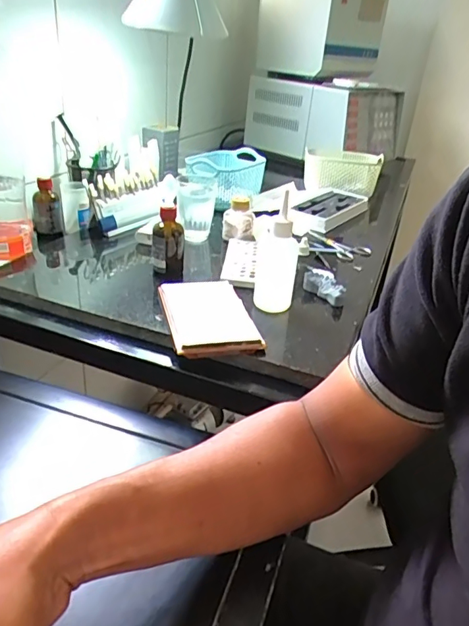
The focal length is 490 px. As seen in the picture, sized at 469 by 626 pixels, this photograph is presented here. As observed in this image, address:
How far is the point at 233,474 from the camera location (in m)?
0.36

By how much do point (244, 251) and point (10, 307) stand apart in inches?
13.29

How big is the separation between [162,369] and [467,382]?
12.74 inches

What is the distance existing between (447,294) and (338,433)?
0.14 m

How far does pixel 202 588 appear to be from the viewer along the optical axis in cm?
37.6

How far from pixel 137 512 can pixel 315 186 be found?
921mm

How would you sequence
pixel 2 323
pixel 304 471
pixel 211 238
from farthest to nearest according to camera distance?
pixel 211 238 → pixel 2 323 → pixel 304 471

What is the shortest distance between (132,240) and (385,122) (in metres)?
0.94

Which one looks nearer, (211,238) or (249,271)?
(249,271)

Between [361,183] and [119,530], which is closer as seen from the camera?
[119,530]

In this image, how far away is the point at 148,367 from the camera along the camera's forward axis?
53.5 cm

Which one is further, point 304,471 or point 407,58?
point 407,58

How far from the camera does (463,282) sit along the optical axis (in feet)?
0.92

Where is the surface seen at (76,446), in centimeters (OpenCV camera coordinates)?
(-17.8, 15.0, 55.5)

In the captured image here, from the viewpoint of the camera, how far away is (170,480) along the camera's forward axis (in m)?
0.33

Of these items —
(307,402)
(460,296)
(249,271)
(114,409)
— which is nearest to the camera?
(460,296)

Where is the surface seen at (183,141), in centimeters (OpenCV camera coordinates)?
(-13.0, -43.7, 125.6)

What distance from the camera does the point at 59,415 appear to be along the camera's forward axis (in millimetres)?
536

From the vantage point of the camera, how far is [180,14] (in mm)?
702

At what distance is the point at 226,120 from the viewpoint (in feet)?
4.91

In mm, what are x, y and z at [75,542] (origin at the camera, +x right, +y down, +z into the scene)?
(-92, 133, 285)

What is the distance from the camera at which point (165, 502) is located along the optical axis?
324 mm

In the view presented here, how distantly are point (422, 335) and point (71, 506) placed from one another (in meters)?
0.24
